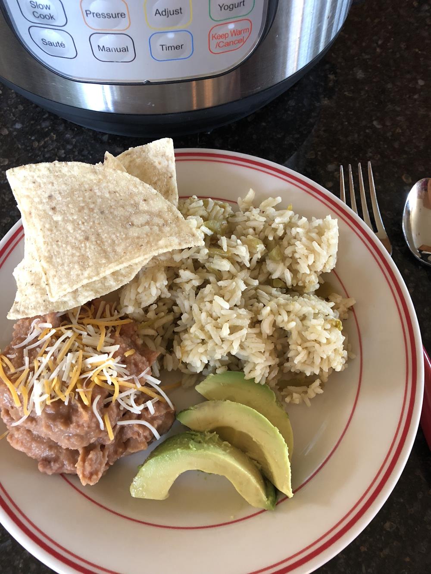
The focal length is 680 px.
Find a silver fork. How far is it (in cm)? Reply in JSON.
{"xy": [363, 203], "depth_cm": 41.7}
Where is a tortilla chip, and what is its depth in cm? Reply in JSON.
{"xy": [93, 221], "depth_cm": 34.6}
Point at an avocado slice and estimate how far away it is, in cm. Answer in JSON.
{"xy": [204, 461], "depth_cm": 32.8}
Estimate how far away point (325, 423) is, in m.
0.352
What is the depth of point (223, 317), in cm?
35.5
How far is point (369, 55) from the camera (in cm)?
48.7
